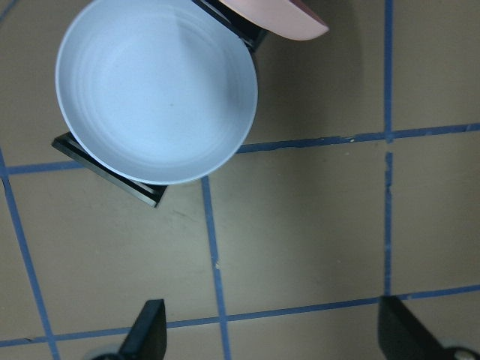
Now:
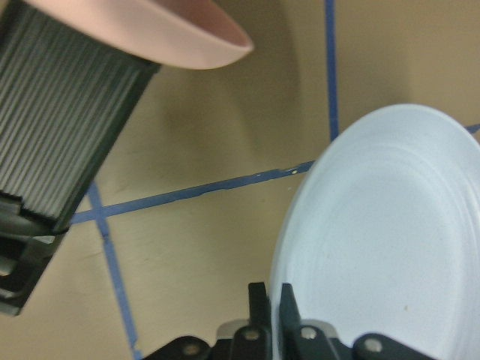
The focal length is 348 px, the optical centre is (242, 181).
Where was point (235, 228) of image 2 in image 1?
[299, 180]
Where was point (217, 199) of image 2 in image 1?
[288, 154]
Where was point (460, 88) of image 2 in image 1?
out of view
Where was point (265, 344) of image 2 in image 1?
on the gripper
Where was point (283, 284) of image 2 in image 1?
on the gripper
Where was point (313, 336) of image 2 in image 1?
on the gripper
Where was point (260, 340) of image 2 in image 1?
on the gripper
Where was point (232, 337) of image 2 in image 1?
on the gripper
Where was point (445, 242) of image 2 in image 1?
out of view
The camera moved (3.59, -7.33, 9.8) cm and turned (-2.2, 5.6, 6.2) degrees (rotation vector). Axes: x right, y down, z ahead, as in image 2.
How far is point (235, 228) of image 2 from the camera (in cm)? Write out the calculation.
Same point in image 1: (299, 180)
Lens distortion: small
Without the rotation = (299, 180) rotated by (2.2, -5.6, -6.2) degrees = (263, 162)
Shift in y = 162 - 228 = -66 px
Pixels from centre = 162 - 181 = -19 px
Depth = (focal length * move down - pixels from centre * move ahead) / shift = (348 * (-7.33) - (-19) * 9.8) / (-66) = (-2550.84 - (-186.2)) / (-66) = -2364.64 / (-66) = 35.8 cm
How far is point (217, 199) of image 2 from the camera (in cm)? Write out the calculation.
Same point in image 1: (288, 154)
Lens distortion: small
Without the rotation = (288, 154) rotated by (2.2, -5.6, -6.2) degrees = (250, 138)
Shift in y = 138 - 199 = -61 px
Pixels from centre = 138 - 181 = -43 px
Depth = (focal length * move down - pixels from centre * move ahead) / shift = (348 * (-7.33) - (-43) * 9.8) / (-61) = (-2550.84 - (-421.4)) / (-61) = -2129.44 / (-61) = 34.9 cm
